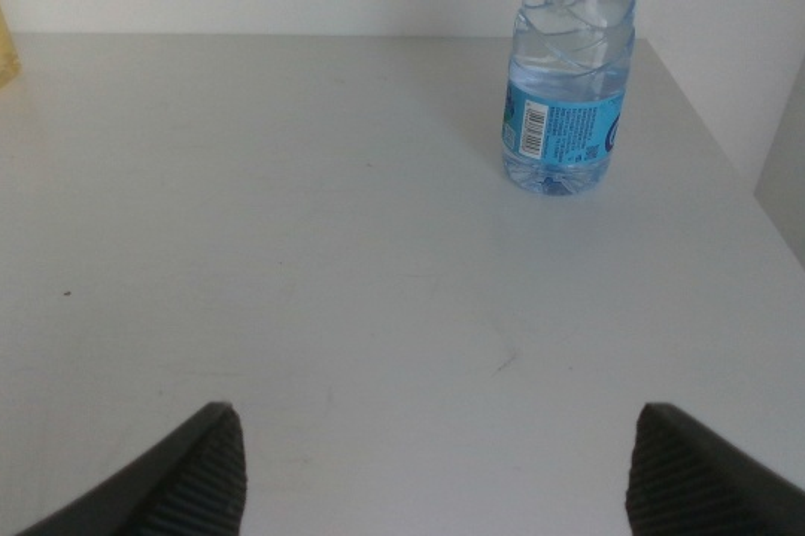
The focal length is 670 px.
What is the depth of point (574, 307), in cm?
32.5
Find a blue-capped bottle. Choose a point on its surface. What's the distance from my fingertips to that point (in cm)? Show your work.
Where the fingertips would meet: at (442, 445), depth ≈ 11.9 cm
Blue-capped bottle: at (573, 45), depth ≈ 34.3 cm
Forward = object depth - fingertip depth = 34.3 - 11.9 = 22.4 cm
Right of the fingertips ≈ 7.8 cm
Down from the fingertips ≈ -14.4 cm
Total distance = √(forward² + right² + down²) = √(22.4² + 7.8² + (-14.4)²) = 27.7 cm
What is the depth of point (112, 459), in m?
0.257
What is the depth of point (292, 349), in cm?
30.3
